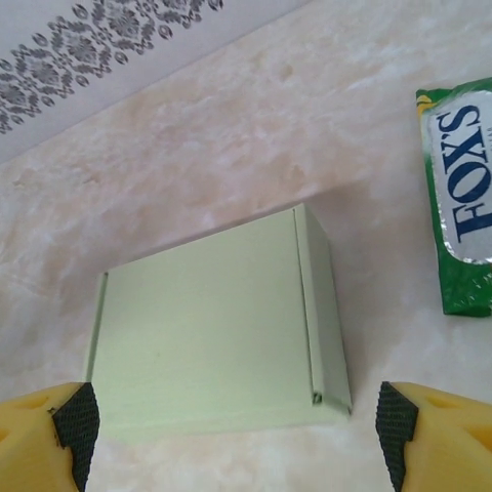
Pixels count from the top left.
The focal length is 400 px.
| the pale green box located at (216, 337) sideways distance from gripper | left: 1.0 cm |
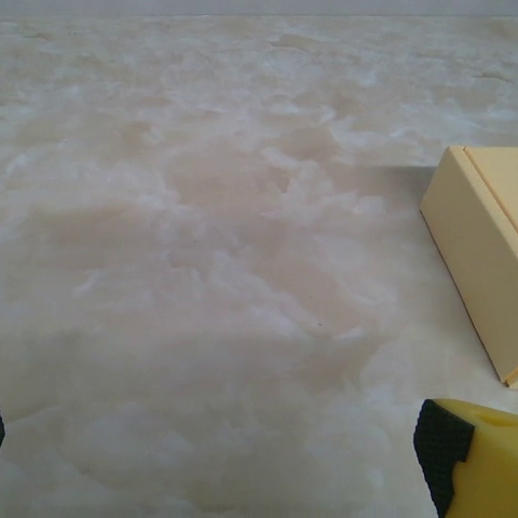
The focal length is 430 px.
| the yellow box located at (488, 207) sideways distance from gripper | right: 11.5 cm |
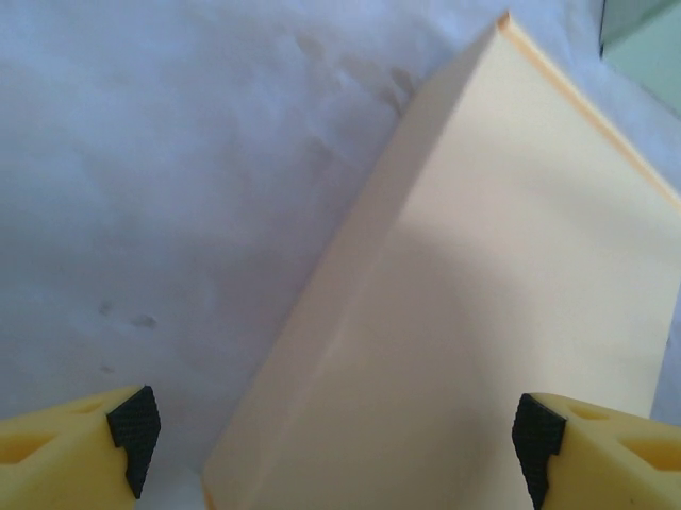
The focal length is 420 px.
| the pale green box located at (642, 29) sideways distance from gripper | right: 14.3 cm |
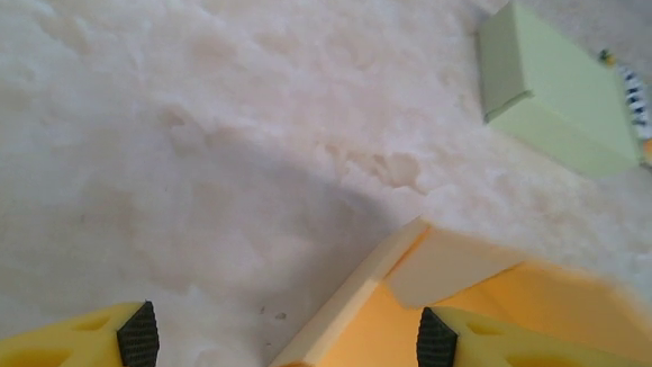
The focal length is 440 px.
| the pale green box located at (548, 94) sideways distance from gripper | right: 20.3 cm |
